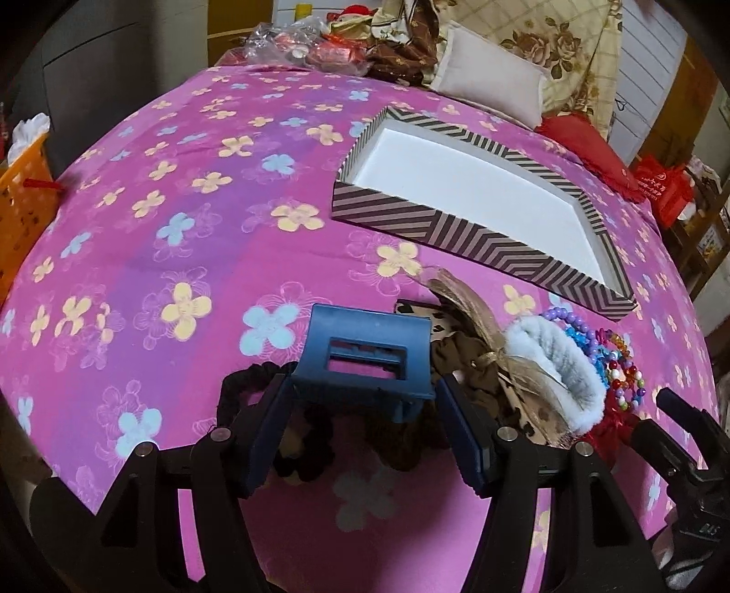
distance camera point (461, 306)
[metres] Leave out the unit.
0.146
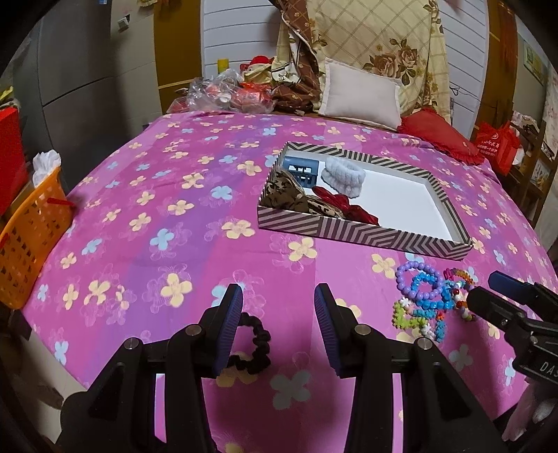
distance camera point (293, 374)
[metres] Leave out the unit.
0.162
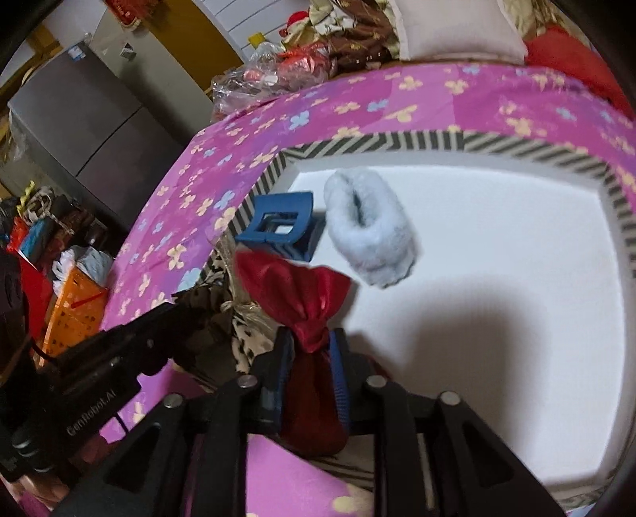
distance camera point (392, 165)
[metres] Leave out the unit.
0.195
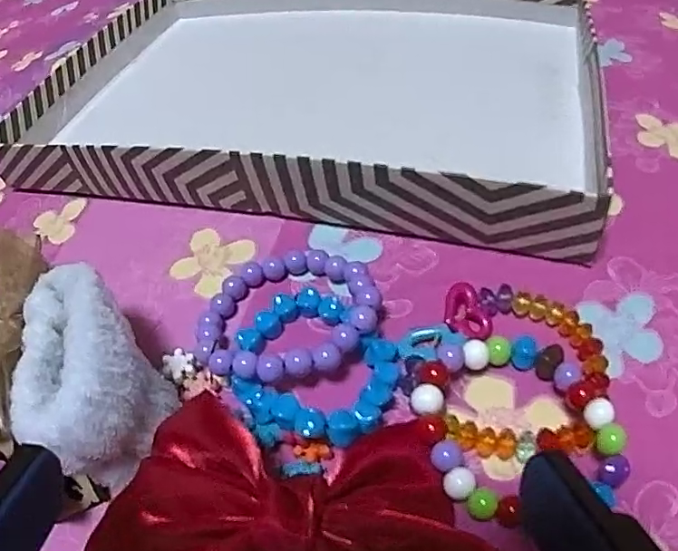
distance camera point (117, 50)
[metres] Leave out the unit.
0.370
